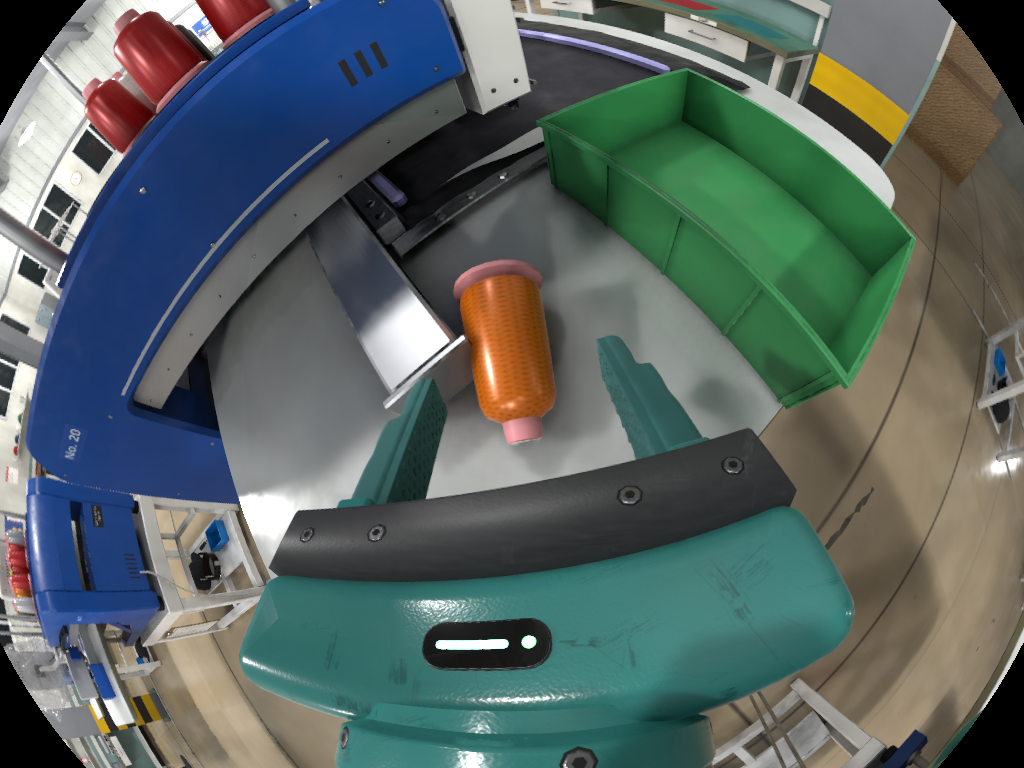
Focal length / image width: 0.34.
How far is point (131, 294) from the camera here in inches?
6.12

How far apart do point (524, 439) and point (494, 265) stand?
0.11 meters

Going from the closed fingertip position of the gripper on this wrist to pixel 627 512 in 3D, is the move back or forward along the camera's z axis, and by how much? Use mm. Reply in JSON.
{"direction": "back", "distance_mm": 99}

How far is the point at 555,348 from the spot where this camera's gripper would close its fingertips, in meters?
0.11

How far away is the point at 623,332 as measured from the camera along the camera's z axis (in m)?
0.25

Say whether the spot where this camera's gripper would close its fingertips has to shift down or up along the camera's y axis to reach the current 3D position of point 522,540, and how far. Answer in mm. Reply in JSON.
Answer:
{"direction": "down", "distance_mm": 30}

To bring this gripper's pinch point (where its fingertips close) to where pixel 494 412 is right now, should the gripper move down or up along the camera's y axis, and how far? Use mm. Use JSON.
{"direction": "down", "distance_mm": 20}

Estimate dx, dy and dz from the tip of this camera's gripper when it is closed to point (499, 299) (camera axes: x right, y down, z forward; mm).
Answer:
(-11, -50, 60)

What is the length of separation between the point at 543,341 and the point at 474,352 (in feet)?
0.15

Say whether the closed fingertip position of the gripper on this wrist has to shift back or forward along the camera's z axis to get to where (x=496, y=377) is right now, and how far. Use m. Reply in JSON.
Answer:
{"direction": "forward", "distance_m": 0.054}

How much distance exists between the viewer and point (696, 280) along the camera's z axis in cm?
22.4

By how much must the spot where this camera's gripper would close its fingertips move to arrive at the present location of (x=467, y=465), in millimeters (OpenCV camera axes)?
(-35, 63, 94)

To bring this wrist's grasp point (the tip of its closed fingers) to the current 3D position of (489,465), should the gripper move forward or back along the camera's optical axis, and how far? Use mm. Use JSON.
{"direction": "forward", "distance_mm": 91}

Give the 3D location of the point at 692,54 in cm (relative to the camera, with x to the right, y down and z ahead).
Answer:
(34.2, -62.4, 37.4)

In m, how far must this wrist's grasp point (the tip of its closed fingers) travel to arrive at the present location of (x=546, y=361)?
0.07

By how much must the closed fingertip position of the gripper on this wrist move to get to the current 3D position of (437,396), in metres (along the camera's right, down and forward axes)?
(-0.036, 0.009, -0.002)

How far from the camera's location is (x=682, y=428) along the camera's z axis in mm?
83

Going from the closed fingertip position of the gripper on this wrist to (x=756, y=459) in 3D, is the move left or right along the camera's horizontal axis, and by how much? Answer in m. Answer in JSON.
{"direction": "right", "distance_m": 0.043}

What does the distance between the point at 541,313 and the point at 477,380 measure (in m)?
0.06

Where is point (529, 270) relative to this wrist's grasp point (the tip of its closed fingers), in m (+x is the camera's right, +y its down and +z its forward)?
(0.009, -0.074, 0.072)
